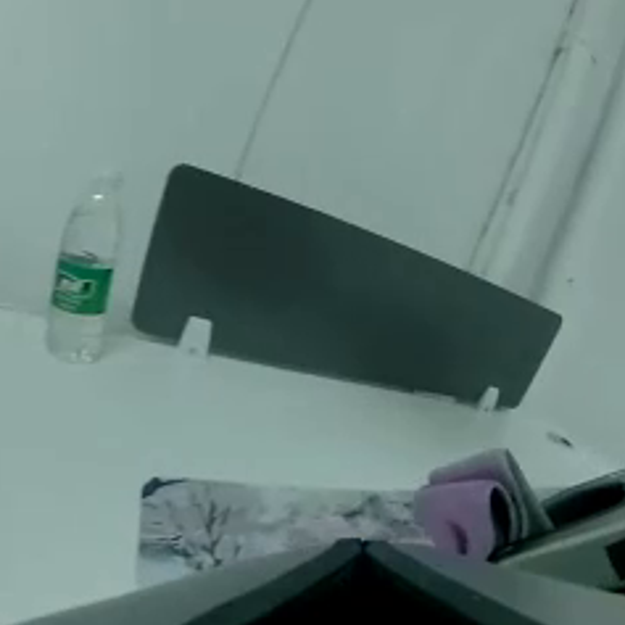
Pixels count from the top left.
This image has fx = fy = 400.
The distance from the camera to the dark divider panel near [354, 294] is 617 millimetres.
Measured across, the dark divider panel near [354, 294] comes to 242 millimetres.
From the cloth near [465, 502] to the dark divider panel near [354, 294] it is 467 millimetres.
